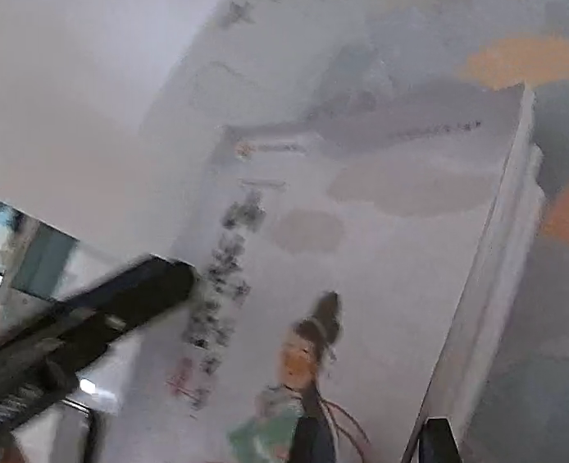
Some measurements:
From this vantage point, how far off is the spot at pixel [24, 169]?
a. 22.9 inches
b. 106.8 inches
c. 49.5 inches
c
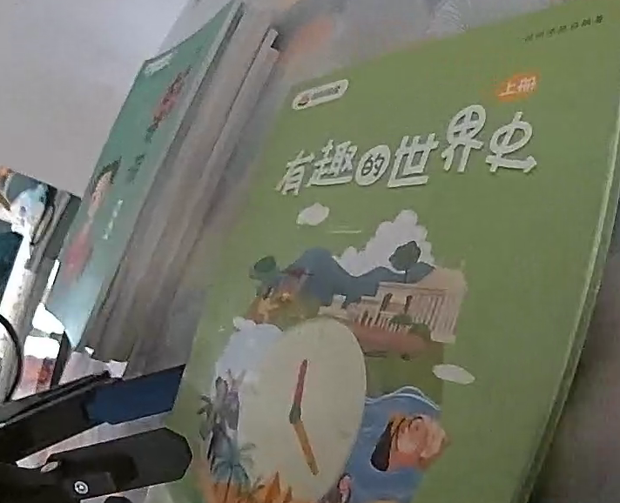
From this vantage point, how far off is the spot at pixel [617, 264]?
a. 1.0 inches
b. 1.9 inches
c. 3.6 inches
c
